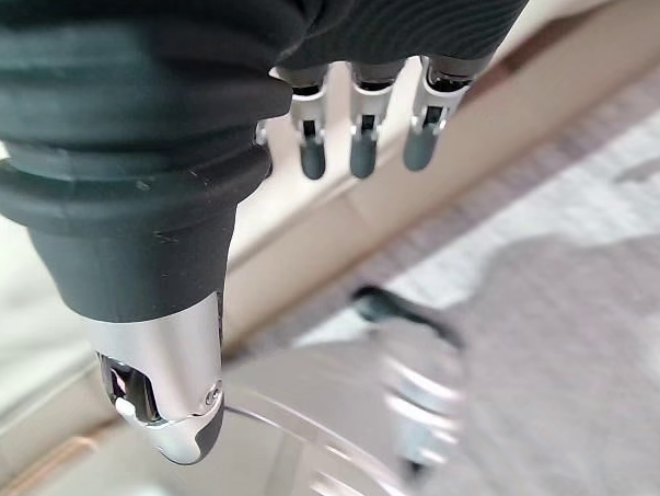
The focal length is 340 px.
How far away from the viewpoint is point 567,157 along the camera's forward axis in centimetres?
61.2

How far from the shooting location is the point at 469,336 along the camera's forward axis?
587 mm

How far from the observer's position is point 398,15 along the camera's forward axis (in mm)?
92

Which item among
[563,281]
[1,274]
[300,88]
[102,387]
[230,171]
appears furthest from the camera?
[563,281]

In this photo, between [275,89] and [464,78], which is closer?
[275,89]

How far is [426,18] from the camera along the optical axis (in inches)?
3.65

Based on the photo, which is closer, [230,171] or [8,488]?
[230,171]

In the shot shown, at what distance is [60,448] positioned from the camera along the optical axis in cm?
44.8

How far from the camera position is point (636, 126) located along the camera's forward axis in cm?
60.0

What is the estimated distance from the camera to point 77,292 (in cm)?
6.2

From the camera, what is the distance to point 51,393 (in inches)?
17.07

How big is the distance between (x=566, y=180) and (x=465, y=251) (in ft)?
0.66

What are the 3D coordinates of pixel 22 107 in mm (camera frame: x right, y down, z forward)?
(-39, -18, 42)

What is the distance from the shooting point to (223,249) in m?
0.07

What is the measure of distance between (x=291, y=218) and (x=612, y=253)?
0.54 meters

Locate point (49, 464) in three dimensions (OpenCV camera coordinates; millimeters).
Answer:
(-389, 302, 443)

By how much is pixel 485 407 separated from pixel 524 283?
0.708ft

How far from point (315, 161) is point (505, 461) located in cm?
61.2

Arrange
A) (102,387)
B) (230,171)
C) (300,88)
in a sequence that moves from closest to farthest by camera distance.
(230,171) < (300,88) < (102,387)

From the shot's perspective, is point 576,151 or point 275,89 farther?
point 576,151

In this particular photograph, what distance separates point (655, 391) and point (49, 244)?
0.75 metres

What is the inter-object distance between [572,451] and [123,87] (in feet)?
2.36

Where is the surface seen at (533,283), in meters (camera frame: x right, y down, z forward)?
(0.339, 0.059, 0.590)
